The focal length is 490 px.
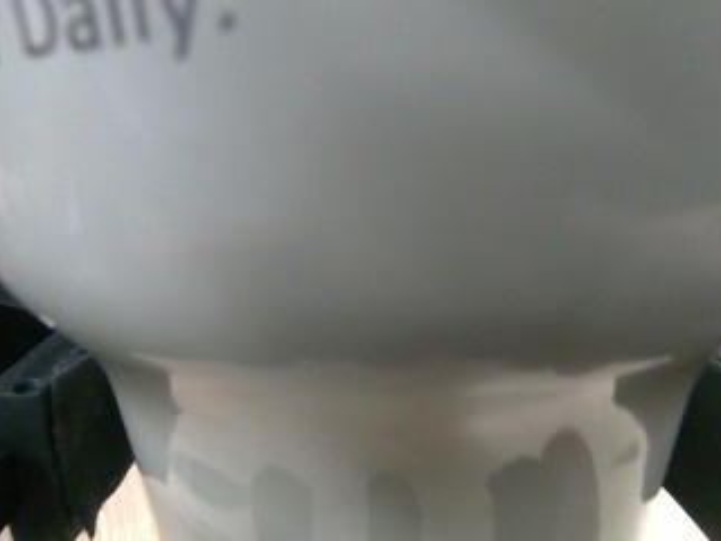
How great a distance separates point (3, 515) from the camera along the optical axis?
0.062m

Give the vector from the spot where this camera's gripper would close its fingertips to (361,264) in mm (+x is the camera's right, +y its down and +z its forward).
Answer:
(-2, -7, -70)

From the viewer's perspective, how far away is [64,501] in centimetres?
6.6

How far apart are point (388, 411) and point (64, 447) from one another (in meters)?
0.046

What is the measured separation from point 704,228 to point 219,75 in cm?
4.6

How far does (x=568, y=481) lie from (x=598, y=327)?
0.079 ft

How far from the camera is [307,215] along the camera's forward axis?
0.135 ft

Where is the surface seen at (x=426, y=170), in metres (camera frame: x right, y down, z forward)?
(0.005, -0.008, 0.040)

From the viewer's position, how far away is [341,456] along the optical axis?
0.057 meters

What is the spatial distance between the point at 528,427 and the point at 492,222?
28 mm

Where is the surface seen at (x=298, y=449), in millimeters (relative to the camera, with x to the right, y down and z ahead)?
(-7, 21, 57)

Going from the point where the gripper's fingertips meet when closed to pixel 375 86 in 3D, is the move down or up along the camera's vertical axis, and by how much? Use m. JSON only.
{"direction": "up", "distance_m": 0.020}

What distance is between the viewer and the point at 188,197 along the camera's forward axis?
4.2 cm

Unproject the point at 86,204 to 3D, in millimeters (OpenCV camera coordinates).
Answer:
(-26, -6, 45)

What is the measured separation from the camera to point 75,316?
0.053 meters

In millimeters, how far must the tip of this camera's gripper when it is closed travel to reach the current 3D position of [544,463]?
59

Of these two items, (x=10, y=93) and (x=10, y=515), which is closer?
(x=10, y=93)

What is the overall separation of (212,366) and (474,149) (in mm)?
33

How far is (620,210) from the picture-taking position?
0.146 ft

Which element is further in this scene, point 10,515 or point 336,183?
point 10,515

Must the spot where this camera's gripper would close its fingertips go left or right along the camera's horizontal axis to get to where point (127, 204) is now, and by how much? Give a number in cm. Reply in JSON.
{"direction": "left", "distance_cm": 2.3}

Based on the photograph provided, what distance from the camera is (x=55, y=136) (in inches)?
1.68

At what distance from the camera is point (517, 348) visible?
4.9cm

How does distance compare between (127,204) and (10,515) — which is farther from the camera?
(10,515)
